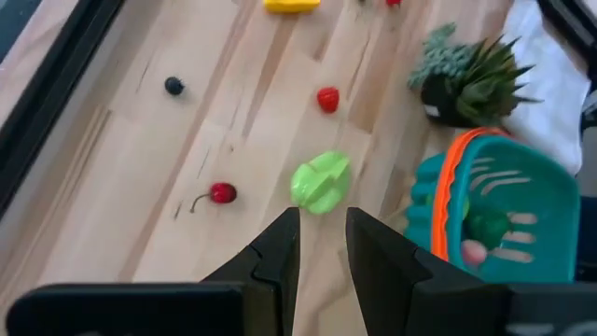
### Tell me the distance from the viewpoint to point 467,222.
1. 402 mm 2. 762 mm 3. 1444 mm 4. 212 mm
1

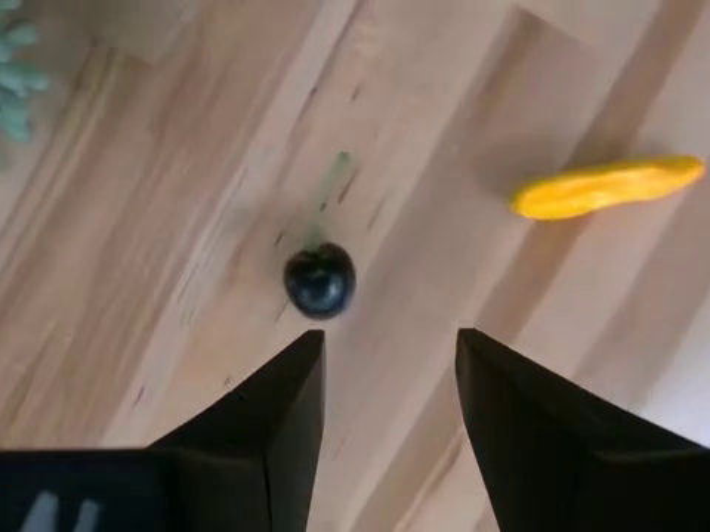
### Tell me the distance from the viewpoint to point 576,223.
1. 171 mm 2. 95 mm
1

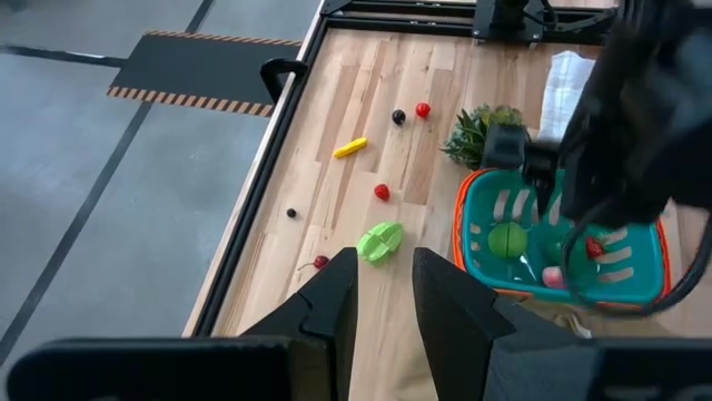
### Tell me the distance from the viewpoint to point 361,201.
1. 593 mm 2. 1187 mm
1

